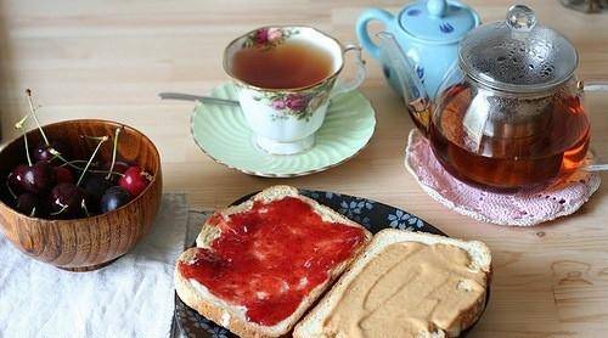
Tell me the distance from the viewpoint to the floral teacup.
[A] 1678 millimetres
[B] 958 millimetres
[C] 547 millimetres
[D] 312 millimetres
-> [B]
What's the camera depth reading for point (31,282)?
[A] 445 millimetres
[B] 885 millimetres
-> [B]
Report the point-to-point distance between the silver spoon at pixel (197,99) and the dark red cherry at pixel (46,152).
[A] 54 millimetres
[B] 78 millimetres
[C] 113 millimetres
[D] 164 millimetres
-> [D]
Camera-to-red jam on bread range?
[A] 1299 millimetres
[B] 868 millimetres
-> [B]
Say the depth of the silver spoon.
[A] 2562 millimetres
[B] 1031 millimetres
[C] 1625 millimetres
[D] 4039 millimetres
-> [B]
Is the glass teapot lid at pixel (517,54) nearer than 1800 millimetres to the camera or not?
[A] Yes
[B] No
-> [A]
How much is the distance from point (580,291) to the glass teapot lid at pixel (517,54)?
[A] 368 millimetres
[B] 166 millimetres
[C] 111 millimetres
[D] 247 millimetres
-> [B]
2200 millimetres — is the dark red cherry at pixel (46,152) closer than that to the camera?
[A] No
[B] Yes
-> [B]
